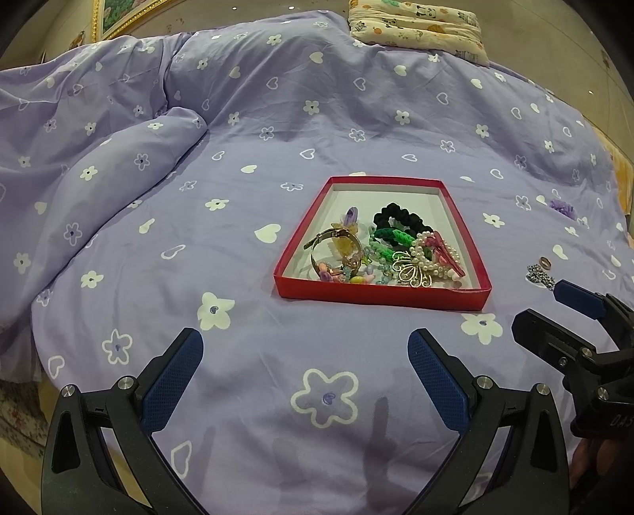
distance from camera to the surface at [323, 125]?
555 millimeters
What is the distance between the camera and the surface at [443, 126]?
512 millimeters
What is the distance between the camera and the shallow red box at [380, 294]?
206 millimeters
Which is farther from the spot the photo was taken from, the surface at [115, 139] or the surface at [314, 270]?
The surface at [115, 139]
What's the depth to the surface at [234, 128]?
617 millimeters
